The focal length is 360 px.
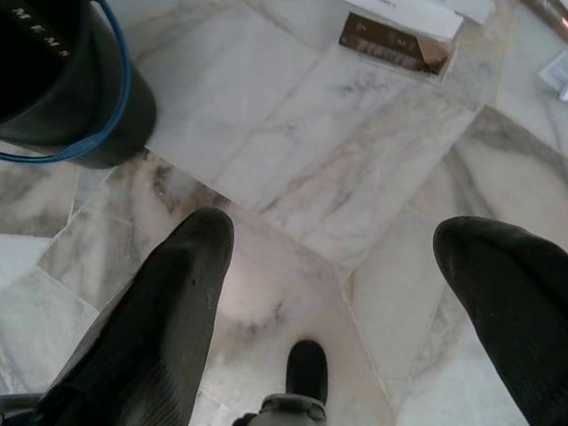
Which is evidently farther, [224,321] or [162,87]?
[162,87]

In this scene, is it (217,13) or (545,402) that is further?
(217,13)

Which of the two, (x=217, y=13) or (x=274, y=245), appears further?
(x=217, y=13)

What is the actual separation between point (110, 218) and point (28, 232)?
17.5 cm

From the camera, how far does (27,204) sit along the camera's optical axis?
2.412 ft

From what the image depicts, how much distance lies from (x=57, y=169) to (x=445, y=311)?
814 mm

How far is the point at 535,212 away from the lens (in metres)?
0.66

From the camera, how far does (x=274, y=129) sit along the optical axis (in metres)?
0.72

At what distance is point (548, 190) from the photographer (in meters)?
0.66

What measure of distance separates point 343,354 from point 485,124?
1.682 ft

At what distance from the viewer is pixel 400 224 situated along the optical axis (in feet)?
2.19

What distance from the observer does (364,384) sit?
62.2 centimetres

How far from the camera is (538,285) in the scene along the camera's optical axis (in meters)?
0.06

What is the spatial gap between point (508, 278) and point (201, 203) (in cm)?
66.9

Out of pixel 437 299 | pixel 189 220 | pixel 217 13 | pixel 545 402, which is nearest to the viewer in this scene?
pixel 545 402

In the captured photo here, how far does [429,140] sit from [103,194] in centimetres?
66.0

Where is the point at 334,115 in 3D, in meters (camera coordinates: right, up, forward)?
(0.098, 0.195, 0.715)

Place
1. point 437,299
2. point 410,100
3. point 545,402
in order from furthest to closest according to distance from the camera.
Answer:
point 410,100 > point 437,299 > point 545,402

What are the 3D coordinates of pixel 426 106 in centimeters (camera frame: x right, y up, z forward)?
(27.8, 21.0, 70.2)

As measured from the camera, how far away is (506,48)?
0.71 meters

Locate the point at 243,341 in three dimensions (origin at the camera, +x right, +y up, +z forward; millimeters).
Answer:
(-76, -233, 649)

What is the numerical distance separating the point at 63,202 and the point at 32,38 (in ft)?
1.00

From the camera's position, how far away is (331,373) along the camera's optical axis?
62.8cm
